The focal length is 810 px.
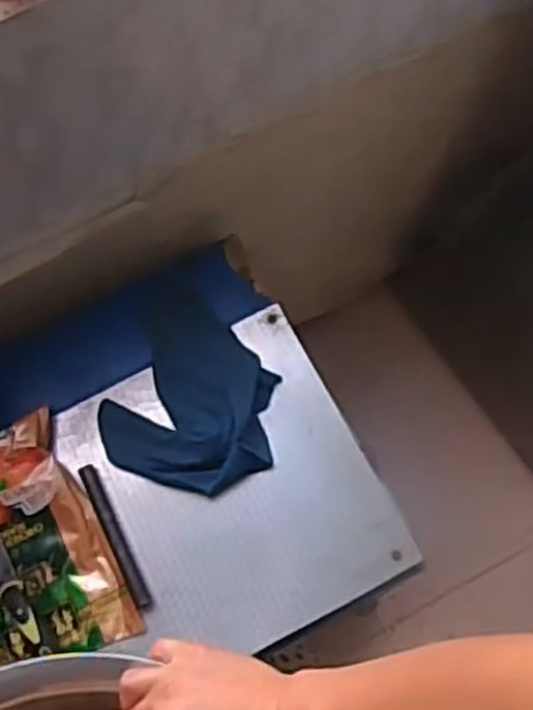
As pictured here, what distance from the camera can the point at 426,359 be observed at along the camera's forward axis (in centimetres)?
148.7

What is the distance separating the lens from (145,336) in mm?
1026

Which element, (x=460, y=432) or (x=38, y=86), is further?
(x=460, y=432)

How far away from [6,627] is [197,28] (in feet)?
2.277

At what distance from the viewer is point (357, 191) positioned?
125.9 cm

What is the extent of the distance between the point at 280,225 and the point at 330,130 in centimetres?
18.9

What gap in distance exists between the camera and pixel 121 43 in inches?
31.49

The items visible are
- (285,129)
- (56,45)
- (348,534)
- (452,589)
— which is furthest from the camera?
(452,589)

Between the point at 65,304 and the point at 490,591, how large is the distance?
880mm

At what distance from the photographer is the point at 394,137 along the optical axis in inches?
46.59

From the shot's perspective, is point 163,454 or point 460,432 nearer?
point 163,454

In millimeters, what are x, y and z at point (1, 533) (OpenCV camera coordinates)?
(-313, 211, 954)

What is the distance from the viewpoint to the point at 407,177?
4.199 feet

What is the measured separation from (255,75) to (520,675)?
28.69 inches

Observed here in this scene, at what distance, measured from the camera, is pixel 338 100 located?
3.477 feet

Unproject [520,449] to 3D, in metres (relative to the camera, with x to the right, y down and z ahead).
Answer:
(0.451, 0.167, 1.448)

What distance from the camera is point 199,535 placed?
3.144 feet

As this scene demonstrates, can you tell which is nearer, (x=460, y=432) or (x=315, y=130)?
(x=315, y=130)

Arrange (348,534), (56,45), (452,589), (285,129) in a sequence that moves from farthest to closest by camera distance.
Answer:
1. (452,589)
2. (285,129)
3. (348,534)
4. (56,45)

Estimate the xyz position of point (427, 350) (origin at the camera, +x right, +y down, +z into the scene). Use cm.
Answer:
(29.6, -0.8, 148.4)

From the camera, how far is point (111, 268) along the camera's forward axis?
40.34 inches

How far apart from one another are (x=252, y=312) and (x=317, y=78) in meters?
0.307

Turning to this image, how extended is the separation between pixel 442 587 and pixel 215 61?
0.966m
